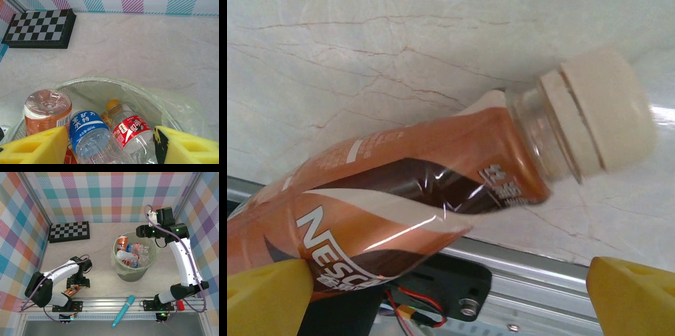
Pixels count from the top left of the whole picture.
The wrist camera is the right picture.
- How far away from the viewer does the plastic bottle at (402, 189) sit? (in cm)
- Its depth is about 7 cm.
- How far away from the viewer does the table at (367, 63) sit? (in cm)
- Its depth is about 10 cm.
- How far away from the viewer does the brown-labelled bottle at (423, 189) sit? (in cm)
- Its depth is about 7 cm.
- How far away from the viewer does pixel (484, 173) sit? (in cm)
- Its depth is about 7 cm.
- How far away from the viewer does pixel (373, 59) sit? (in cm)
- Its depth is about 10 cm.
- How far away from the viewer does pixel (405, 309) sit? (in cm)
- Its depth is about 23 cm.
